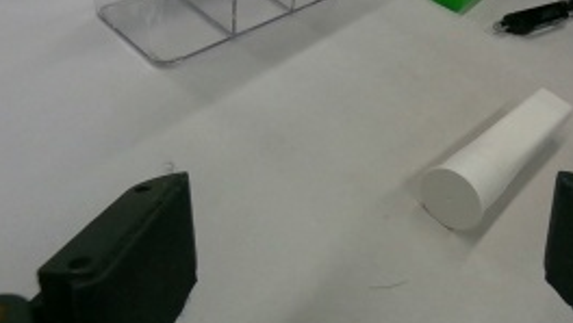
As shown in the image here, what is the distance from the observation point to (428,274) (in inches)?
6.55

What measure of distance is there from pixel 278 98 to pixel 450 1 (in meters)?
0.14

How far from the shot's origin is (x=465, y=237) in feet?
0.59

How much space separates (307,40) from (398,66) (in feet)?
0.17

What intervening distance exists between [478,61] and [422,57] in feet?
0.11

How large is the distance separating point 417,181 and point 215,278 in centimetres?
9.2

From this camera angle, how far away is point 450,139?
21.4 cm

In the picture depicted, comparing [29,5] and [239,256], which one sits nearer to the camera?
[239,256]

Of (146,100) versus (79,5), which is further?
(79,5)

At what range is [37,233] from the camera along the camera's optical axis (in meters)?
0.17

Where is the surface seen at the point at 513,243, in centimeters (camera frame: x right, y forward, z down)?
(9.0, 17.8, 3.3)

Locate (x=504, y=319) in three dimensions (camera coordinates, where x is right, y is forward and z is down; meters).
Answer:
(0.076, 0.157, 0.055)

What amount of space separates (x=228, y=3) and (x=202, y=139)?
7.1 centimetres

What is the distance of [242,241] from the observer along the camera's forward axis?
0.556ft

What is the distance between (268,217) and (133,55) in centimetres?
11.0

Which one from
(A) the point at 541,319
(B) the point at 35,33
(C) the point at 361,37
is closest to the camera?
(A) the point at 541,319

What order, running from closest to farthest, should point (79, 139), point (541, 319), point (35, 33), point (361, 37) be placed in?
1. point (541, 319)
2. point (79, 139)
3. point (35, 33)
4. point (361, 37)

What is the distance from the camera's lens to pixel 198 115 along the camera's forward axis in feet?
0.68

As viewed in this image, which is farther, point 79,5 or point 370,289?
point 79,5

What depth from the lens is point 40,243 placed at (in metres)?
0.16

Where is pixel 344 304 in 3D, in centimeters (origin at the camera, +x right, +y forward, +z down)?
(2.0, 15.7, 4.8)

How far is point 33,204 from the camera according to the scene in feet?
0.56

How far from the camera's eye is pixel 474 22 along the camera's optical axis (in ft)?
0.93
